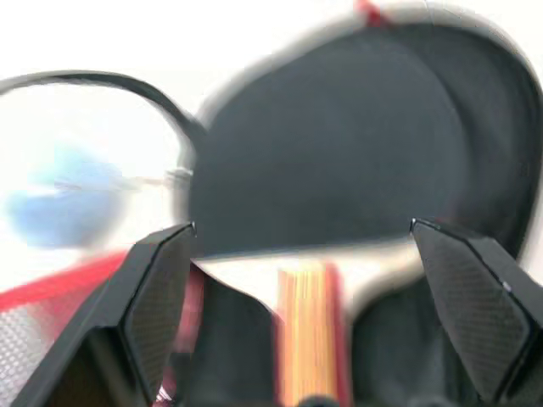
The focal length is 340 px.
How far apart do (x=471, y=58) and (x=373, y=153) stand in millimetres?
76

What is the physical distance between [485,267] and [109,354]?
0.077m

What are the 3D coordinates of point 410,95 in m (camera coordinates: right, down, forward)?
(0.081, -0.061, 0.189)

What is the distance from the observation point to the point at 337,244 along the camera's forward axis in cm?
16.9

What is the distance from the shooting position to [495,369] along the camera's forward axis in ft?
0.224

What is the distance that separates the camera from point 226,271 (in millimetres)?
184

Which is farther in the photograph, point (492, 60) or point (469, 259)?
point (492, 60)

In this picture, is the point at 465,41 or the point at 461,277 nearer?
the point at 461,277

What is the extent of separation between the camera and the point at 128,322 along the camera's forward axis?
61 mm

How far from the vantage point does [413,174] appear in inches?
6.67

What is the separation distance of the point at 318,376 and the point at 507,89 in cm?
16.6

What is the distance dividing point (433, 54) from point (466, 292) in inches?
6.61

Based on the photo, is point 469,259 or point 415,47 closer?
point 469,259

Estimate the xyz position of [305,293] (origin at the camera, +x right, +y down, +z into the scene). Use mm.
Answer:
(18, 42, 156)

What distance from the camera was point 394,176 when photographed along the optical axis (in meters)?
0.173

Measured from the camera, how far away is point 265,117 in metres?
0.233

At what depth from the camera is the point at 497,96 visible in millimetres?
168

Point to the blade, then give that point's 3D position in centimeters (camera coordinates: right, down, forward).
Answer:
(322, 153), at (3.3, -2.9, 19.7)
